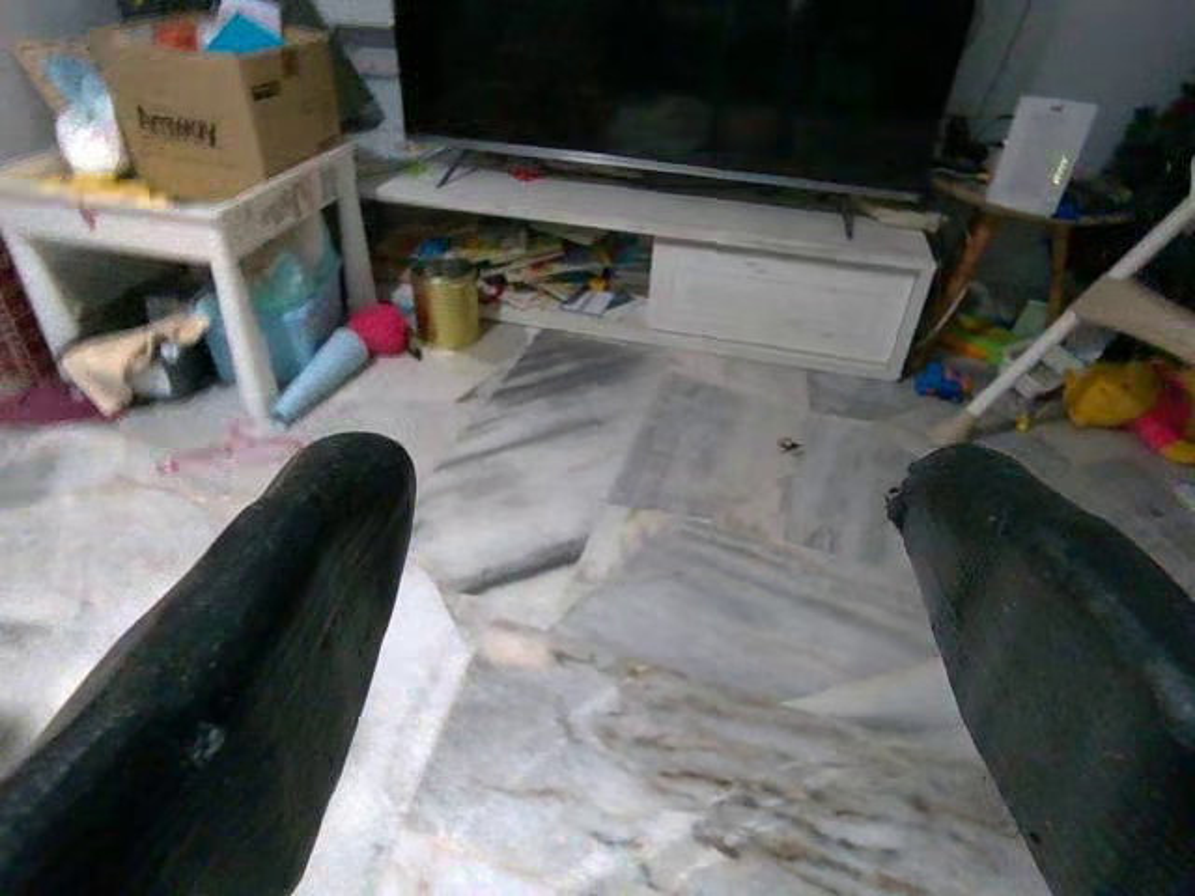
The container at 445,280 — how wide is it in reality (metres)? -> 0.13 m
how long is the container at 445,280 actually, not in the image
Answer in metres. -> 0.18 m
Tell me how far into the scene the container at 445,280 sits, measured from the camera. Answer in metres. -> 1.54 m
